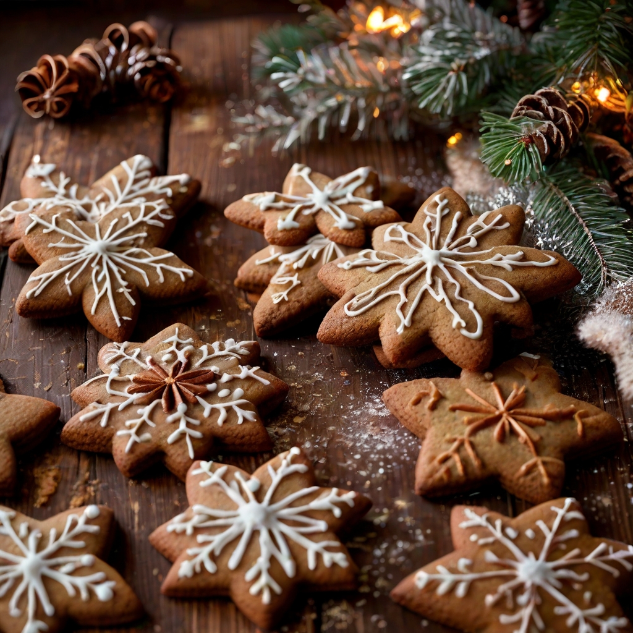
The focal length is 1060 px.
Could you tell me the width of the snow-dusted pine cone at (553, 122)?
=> ~0.029 m
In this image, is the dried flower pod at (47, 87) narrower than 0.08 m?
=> Yes
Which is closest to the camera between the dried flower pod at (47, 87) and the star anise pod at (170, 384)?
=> The star anise pod
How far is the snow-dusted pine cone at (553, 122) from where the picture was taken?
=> ~0.458 m
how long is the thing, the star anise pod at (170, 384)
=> ~0.034 m
